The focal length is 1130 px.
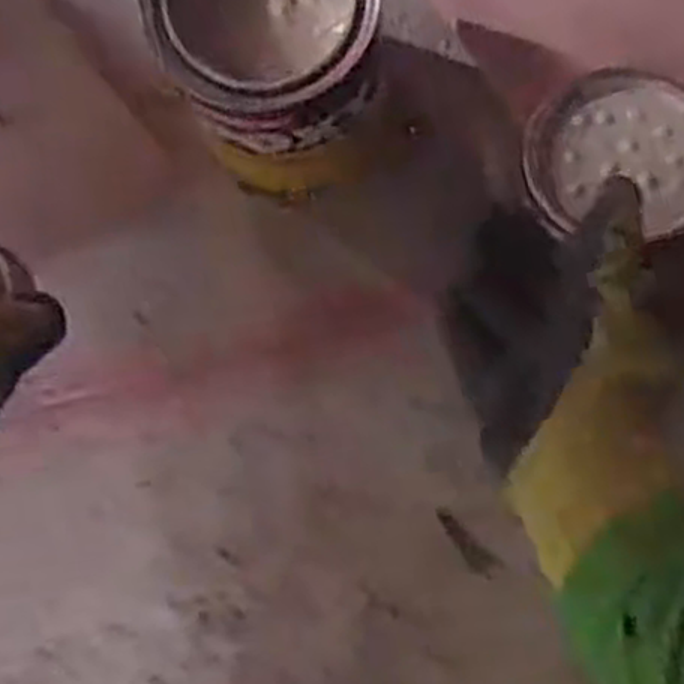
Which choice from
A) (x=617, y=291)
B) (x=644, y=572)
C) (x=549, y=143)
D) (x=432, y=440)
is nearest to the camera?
(x=644, y=572)

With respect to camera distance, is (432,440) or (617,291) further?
(432,440)

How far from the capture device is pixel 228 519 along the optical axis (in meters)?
0.58

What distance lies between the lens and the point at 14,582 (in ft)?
1.94

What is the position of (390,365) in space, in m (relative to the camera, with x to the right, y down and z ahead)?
(0.027, 0.012, 0.605)

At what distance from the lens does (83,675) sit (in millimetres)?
584

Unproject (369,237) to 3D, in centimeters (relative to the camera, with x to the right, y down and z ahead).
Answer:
(1.6, -5.7, 61.7)

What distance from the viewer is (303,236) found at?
0.62 meters

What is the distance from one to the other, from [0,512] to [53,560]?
0.117ft

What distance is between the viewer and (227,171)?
62.2 centimetres

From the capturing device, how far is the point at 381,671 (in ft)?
1.84

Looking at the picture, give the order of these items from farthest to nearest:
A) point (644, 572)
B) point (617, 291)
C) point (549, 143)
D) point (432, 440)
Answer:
point (432, 440)
point (549, 143)
point (617, 291)
point (644, 572)

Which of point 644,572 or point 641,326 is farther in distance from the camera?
point 641,326

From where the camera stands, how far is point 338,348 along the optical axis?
0.61 metres

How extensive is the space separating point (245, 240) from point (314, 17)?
146 mm

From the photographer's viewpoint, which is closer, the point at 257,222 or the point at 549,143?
the point at 549,143

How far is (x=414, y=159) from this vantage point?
1.990 ft

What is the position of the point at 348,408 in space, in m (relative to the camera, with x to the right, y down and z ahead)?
(0.004, 0.035, 0.599)

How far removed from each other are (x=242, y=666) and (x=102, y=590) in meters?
0.08

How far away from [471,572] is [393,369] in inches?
4.46

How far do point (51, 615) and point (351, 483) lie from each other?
0.17 metres

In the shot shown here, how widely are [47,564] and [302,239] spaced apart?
0.21 m

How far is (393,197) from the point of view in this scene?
612 millimetres
